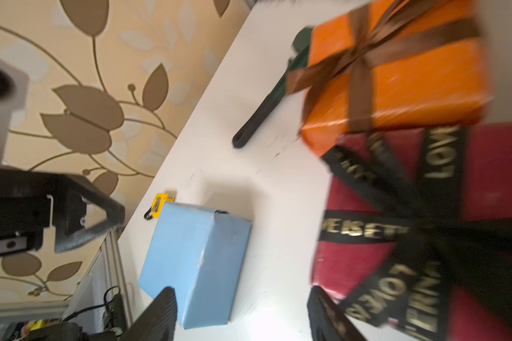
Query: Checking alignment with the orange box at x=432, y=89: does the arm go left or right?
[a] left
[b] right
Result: [b]
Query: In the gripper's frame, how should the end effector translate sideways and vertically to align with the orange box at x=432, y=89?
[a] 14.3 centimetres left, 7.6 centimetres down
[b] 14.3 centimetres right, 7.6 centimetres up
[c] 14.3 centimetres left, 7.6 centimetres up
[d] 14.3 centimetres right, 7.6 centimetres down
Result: [b]
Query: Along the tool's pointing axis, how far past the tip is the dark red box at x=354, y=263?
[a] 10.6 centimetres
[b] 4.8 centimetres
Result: [b]
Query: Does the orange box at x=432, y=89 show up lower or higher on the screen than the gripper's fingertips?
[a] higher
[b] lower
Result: [a]
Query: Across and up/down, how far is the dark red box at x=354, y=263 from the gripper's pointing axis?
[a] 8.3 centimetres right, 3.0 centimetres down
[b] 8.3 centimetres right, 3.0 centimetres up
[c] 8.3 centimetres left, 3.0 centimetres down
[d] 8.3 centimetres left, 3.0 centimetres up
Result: [a]
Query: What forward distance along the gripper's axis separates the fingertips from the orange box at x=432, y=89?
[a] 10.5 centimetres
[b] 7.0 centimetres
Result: [a]
